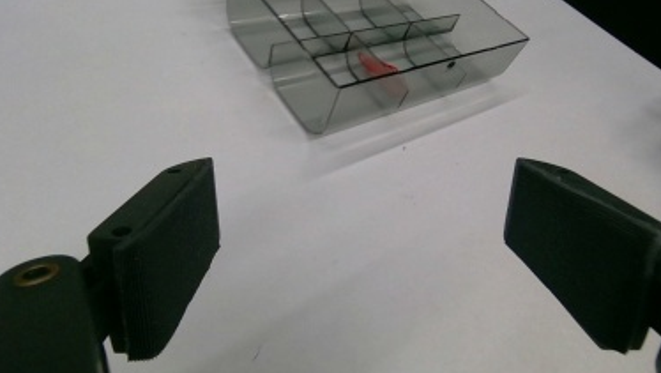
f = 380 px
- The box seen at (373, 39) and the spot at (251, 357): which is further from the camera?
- The box seen at (373, 39)
